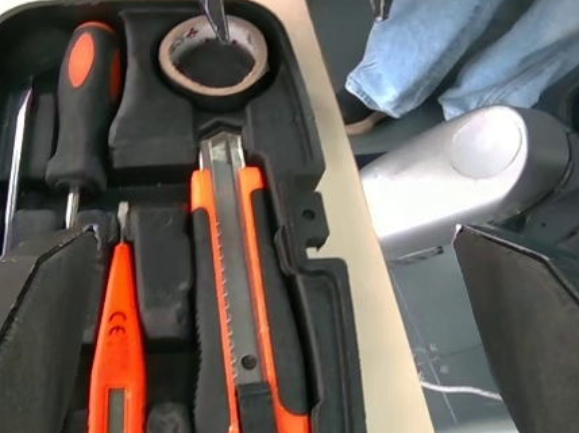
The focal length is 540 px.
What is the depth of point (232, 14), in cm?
25.2
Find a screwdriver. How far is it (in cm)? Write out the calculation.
Location: (116, 393)
Opposite edges: (93, 360), (144, 362)
Size in the image = √((144 - 93)² + (362 - 360)²) = 51 px
Real size ≈ 1.6 cm
Depth = focal length × real size / size in the image = 540 × 1.6 / 51 = 16.9 cm
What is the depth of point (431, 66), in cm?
94.6
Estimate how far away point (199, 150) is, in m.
0.221
